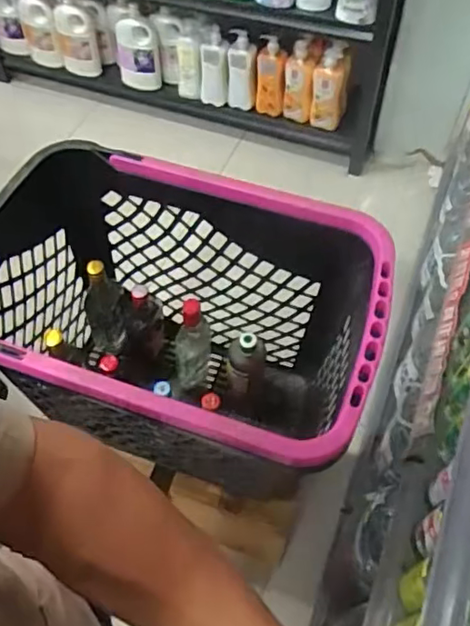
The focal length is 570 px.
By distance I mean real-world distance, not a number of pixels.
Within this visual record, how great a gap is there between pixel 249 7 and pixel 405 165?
2.370 ft

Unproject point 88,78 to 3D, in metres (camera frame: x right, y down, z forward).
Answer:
(-0.541, -0.867, 2.059)

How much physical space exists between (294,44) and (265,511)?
128.5cm

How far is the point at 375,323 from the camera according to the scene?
0.73 meters

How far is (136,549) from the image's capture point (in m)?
0.33

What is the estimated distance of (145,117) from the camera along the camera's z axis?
2.14 metres

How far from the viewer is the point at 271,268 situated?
0.94m

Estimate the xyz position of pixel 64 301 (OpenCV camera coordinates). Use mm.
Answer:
(-311, -22, 1036)

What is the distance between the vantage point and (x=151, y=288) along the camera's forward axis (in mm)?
1074

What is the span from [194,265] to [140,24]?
47.20 inches

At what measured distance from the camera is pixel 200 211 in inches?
35.05

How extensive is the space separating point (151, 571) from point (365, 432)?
1.09m

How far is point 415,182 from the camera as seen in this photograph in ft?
5.96

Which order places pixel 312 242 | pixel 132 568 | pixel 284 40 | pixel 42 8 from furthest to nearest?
pixel 42 8 > pixel 284 40 > pixel 312 242 > pixel 132 568

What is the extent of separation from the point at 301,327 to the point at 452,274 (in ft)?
1.06

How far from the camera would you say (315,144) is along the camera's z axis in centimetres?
194.3

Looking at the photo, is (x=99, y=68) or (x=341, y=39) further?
(x=99, y=68)

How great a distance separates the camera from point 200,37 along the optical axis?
6.038 feet

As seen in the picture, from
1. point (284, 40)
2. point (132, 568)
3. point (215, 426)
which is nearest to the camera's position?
point (132, 568)

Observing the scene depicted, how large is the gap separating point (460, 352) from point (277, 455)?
42.1 centimetres

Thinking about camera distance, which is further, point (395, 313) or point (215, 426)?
point (395, 313)

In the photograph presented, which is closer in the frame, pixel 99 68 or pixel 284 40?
pixel 284 40

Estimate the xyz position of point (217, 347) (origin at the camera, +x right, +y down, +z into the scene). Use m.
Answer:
(-0.035, 0.068, 1.148)
